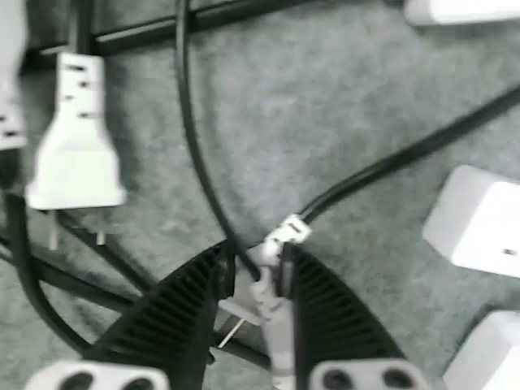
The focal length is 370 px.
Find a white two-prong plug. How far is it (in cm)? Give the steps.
Pixel: (76, 170)
Endpoints: (65, 52), (76, 208)
Apparent size = sqrt((76 - 65)^2 + (208 - 52)^2) = 156 px
Actual size ≈ 4.9 cm
Distance from the camera = focal length * actual size / apparent size = 370 * 4.9 / 156 = 11.6 cm
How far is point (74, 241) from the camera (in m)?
0.133
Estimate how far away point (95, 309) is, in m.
0.144
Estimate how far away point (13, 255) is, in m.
0.126
